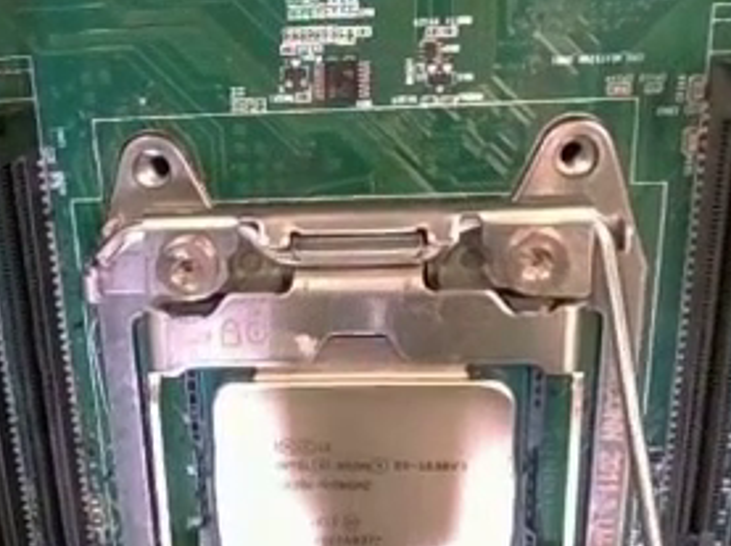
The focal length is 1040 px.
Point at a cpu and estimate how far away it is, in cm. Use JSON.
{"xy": [360, 502], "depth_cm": 15.0}
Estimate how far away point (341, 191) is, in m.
0.141
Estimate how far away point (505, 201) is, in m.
0.137
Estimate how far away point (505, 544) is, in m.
0.151
